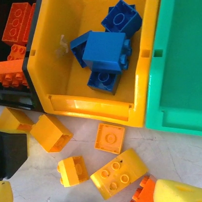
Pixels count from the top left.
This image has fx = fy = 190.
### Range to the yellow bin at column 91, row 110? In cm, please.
The camera is 21.1 cm from the yellow bin at column 91, row 110.

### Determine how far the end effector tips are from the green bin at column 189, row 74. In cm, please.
18.9 cm from the fingertips.

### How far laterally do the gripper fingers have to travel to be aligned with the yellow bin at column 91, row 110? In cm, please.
My estimate is 1.1 cm right.

